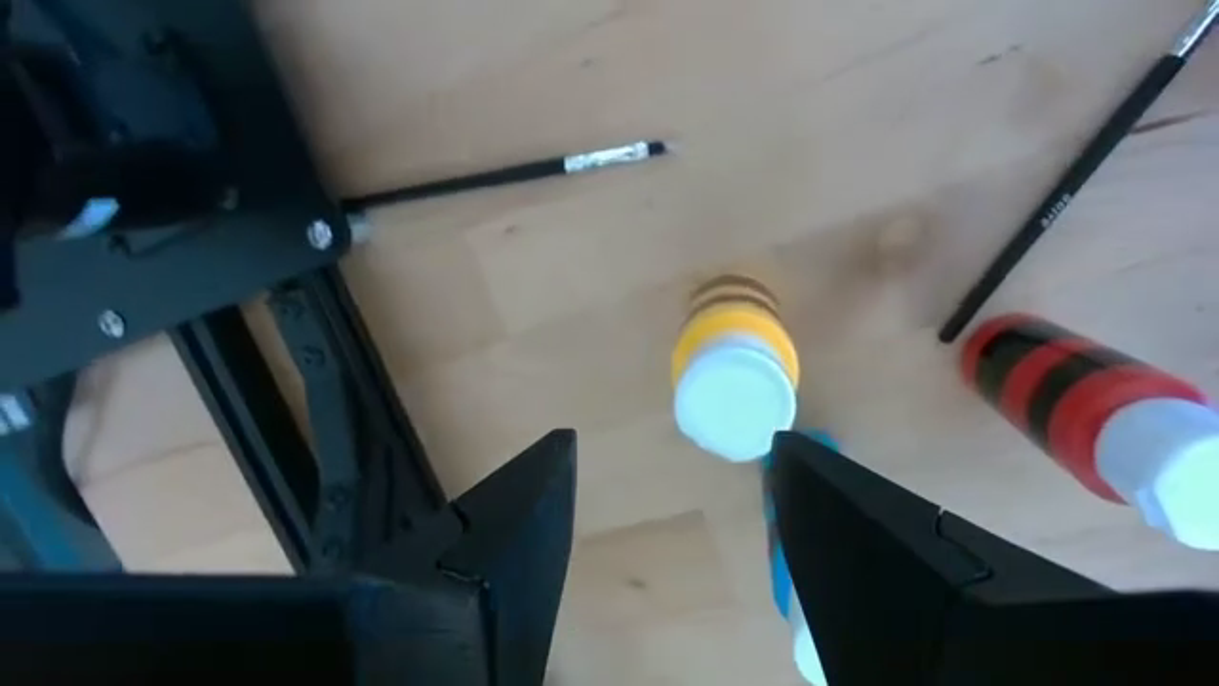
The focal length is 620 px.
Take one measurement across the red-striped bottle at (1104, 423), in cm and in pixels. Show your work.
Real size ≈ 3.3 cm
Opposite edges: (1075, 475), (1139, 362)
Size in pixels = √((1139 − 1075)² + (475 − 362)²) = 130 px
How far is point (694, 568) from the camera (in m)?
0.265
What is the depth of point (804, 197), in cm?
21.6
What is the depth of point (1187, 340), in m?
0.209
